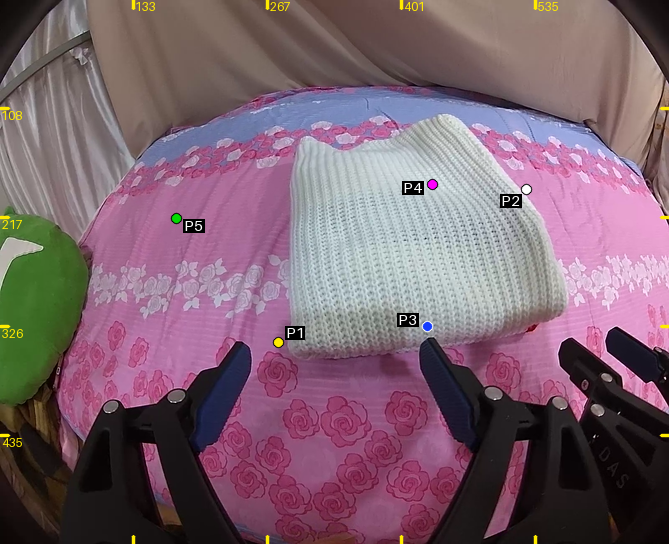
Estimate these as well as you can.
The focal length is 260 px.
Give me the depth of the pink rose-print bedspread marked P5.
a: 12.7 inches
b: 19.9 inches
a: 12.7 inches
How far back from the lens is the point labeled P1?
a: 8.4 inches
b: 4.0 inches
a: 8.4 inches
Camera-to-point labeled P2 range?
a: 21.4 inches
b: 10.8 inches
b: 10.8 inches
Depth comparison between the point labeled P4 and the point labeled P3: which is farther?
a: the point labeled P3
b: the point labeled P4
b: the point labeled P4
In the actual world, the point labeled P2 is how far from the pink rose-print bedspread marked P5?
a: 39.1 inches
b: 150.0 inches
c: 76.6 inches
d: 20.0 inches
d: 20.0 inches
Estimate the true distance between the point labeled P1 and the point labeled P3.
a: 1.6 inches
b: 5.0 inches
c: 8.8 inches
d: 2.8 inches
b: 5.0 inches
